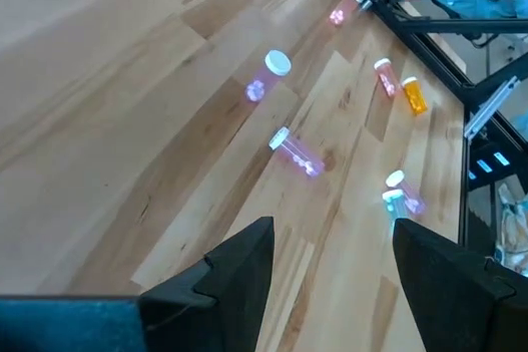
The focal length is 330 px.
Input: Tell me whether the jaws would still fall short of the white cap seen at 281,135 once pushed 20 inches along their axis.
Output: no
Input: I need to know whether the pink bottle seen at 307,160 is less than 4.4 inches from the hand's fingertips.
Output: no
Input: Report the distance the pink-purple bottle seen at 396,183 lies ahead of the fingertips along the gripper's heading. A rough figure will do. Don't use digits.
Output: thirteen inches
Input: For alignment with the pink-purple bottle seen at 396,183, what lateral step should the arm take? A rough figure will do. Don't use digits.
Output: four inches right
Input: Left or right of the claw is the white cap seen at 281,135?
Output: left
